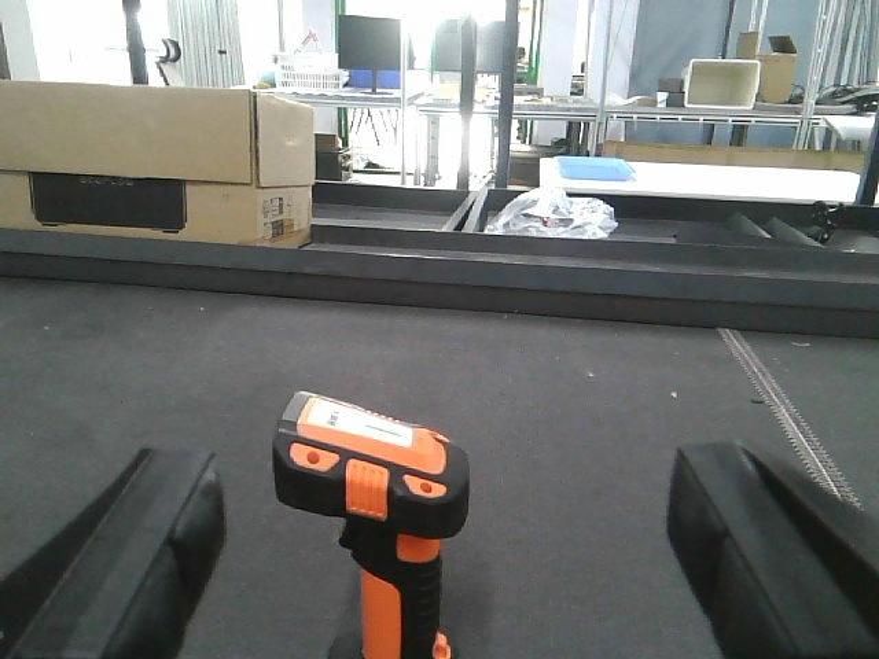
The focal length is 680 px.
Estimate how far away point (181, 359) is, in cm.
83.6
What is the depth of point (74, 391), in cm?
75.9
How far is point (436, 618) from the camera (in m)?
0.393
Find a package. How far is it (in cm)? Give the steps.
Pixel: (544, 212)
Opposite edges: (502, 209), (612, 216)
Apparent size = √((612 − 502)² + (216 − 209)²) = 110 px
Physical size ≈ 27.4 cm
Distance from the camera = focal length × physical size ÷ apparent size = 680 × 27.4 ÷ 110 = 169.4 cm
